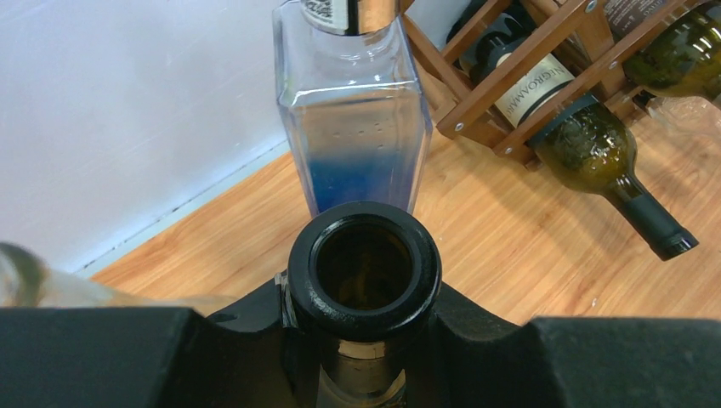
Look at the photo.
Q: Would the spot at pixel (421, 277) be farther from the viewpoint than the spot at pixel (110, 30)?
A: no
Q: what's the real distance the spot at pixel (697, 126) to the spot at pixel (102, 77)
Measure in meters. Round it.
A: 0.66 meters
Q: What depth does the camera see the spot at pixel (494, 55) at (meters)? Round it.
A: 0.38 meters
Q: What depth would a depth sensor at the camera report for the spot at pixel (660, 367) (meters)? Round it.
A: 0.03 meters
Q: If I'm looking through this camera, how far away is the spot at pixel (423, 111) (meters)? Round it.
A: 0.14 meters
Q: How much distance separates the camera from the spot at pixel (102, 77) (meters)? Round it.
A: 0.28 meters
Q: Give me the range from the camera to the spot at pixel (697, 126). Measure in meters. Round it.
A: 0.47 meters
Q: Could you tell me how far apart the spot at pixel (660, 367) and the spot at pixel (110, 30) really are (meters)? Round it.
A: 0.34 meters
